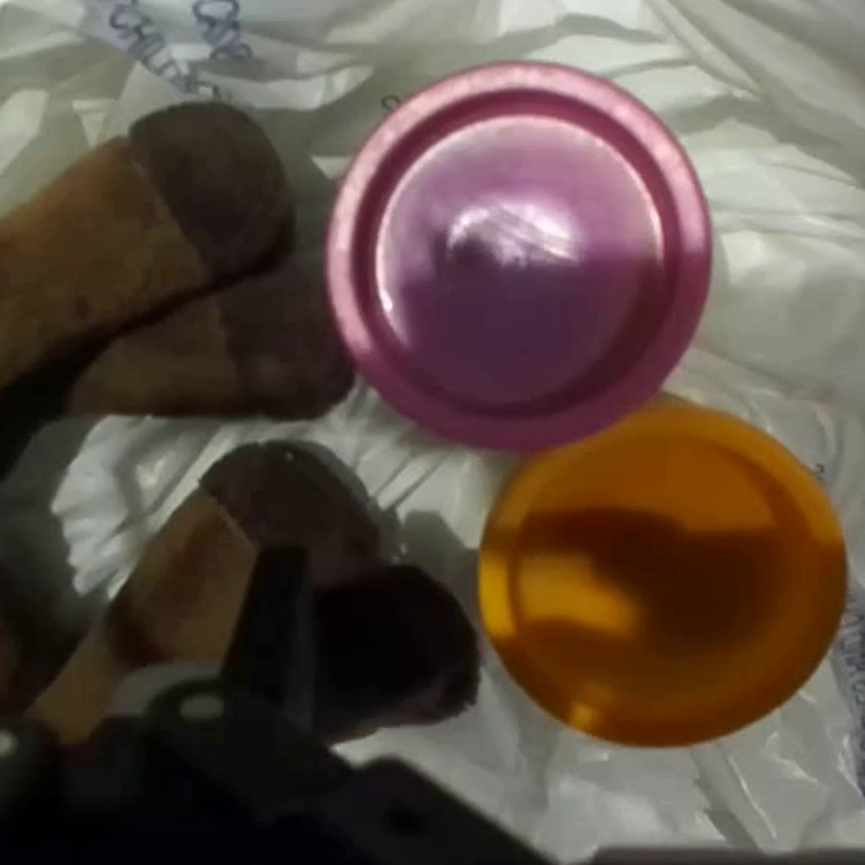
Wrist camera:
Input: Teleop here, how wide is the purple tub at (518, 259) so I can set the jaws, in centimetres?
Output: About 5.1 centimetres
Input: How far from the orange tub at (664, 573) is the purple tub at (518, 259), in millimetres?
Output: About 52 millimetres
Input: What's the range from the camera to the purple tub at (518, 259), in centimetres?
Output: About 16.1 centimetres
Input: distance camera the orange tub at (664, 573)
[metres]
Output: About 0.175 metres
